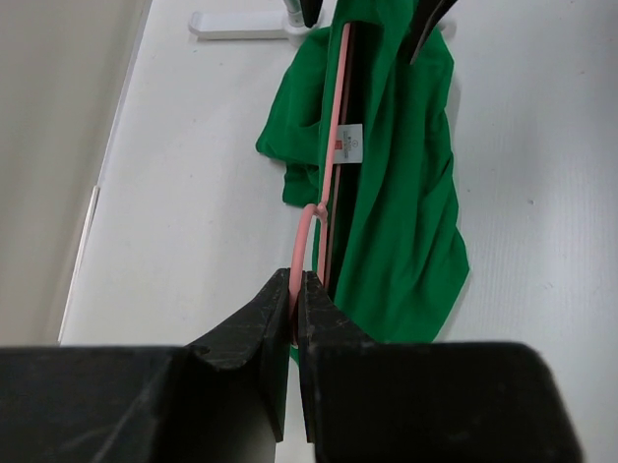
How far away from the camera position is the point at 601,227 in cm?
36.3

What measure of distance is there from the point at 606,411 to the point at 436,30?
411 mm

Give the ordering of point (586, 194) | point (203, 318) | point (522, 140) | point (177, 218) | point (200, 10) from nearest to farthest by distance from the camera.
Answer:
point (586, 194) → point (522, 140) → point (203, 318) → point (177, 218) → point (200, 10)

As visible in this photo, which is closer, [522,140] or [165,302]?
[522,140]

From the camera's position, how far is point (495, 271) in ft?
1.26

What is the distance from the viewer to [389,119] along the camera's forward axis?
0.36 metres

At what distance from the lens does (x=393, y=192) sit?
0.37 meters

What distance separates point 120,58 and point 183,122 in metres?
0.20

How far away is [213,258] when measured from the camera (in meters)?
0.49

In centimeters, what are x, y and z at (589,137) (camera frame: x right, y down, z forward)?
(28.3, -9.5, 38.5)

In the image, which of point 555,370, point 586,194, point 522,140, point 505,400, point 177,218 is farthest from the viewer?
point 177,218

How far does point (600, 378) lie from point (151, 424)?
425mm

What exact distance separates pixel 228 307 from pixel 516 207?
34.1cm

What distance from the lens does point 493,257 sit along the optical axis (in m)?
0.39

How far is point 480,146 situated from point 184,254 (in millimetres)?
384

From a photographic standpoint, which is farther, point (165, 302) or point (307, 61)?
point (165, 302)

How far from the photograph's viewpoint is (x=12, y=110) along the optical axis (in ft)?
1.63

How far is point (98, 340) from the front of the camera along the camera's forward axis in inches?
20.56

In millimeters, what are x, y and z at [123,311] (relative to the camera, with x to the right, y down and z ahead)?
(-253, 109, 520)

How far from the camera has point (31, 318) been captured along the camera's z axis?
0.54 m

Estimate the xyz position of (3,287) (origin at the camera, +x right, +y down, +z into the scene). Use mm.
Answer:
(-401, 74, 499)

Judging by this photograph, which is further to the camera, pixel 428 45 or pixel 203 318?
pixel 203 318
